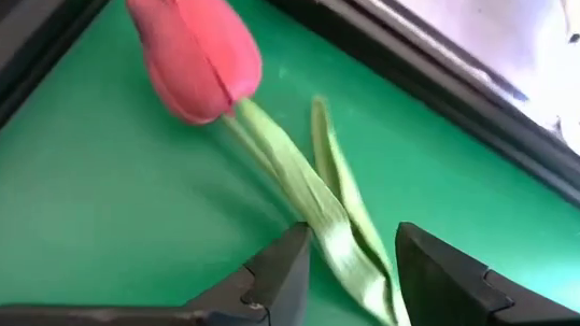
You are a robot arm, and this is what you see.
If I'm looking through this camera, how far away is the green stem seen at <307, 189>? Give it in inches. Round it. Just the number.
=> 5
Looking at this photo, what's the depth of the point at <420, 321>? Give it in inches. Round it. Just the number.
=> 3
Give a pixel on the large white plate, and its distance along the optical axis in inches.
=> not in view
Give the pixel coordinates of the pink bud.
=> <195, 50>
